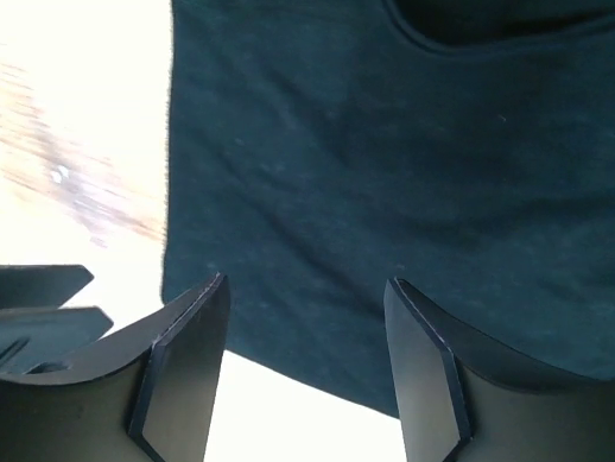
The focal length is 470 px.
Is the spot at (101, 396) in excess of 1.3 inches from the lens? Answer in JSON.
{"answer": true}
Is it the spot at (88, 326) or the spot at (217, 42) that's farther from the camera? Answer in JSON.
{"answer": "spot at (88, 326)"}
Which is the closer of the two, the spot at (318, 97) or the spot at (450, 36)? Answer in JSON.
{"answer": "spot at (450, 36)"}
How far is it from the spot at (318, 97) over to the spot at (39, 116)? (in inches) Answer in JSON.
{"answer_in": 7.6}
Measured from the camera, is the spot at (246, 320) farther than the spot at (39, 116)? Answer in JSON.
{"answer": false}
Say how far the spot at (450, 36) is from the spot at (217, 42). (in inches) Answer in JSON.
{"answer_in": 3.5}
